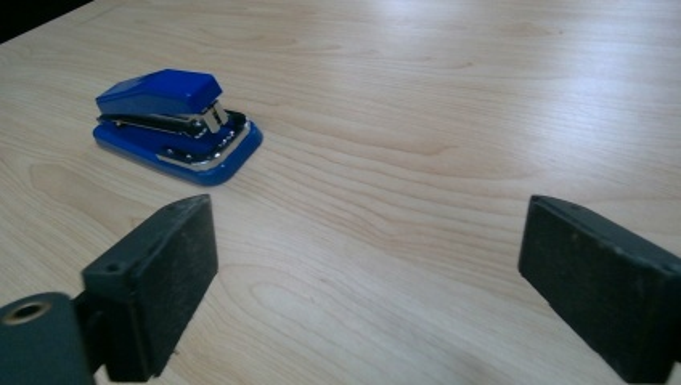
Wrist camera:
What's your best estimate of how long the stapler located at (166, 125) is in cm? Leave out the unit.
11

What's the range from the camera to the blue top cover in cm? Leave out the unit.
20

